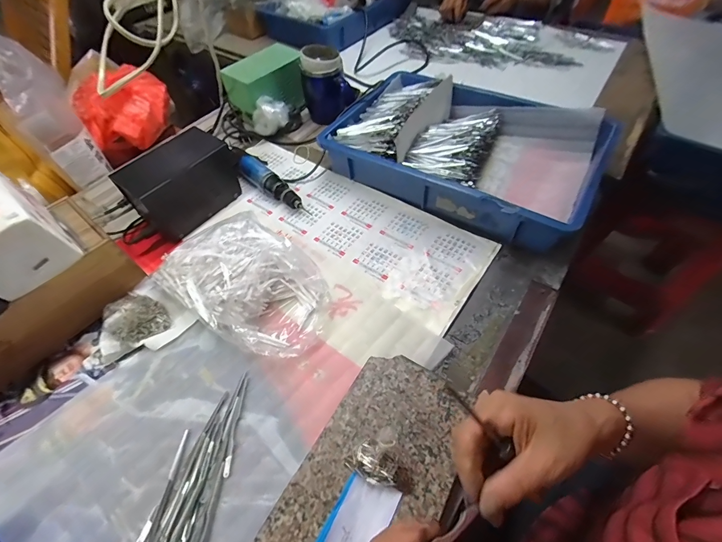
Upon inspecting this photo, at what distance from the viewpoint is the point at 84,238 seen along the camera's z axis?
0.440m

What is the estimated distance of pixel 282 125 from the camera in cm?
69.5

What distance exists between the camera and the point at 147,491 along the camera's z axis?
1.158 feet

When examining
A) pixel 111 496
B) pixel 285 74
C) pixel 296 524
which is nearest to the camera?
pixel 296 524

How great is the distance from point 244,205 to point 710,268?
142.7 centimetres

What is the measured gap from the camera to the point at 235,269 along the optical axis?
17.25 inches

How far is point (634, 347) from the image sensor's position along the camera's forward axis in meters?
1.074

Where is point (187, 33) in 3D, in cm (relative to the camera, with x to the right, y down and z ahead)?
(-54.0, -74.0, 103.8)

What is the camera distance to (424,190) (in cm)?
52.1

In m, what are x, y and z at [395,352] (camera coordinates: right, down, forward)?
(0.043, 0.102, 0.417)

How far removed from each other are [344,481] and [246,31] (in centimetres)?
124.9

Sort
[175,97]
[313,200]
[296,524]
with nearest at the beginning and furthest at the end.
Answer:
[296,524] → [313,200] → [175,97]

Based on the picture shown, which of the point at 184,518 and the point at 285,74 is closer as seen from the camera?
the point at 184,518

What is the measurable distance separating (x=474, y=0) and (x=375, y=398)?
1.551 metres

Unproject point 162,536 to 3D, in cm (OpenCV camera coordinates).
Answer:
(-19.2, 25.8, 32.2)

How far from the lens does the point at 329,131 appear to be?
0.594 metres

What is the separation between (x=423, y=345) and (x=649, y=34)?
3.810ft

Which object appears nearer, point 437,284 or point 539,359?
point 437,284

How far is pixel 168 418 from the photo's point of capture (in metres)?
0.393

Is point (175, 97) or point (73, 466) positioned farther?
point (175, 97)

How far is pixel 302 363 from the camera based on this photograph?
1.384 feet

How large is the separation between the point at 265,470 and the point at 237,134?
0.639 meters

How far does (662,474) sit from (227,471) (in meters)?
0.400
